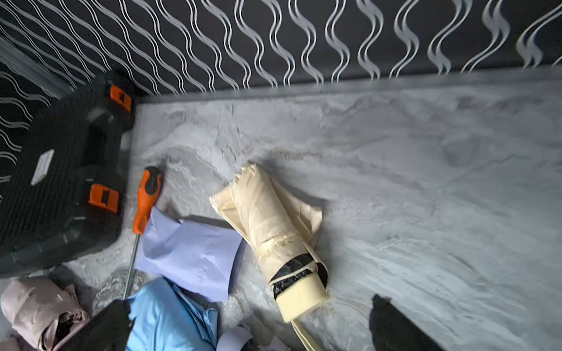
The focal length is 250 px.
Estimate depth: the cream umbrella seen at (x=275, y=234).
26.5cm
What's the distance to pixel (x=122, y=247) from the camera position?
38.6cm
Between pixel (x=484, y=42) and pixel (x=7, y=272), how much farther out is the latter?
5.5cm
How far do you reckon pixel (x=7, y=272) is from the cream umbrella seen at (x=275, y=234)?
50.1cm
Estimate the real-world distance between pixel (x=132, y=162) and pixel (x=191, y=147).
14.2cm
Quick one: depth of pixel (x=4, y=120)?
52.4cm
Need depth of pixel (x=191, y=147) from the camera.
42.9cm
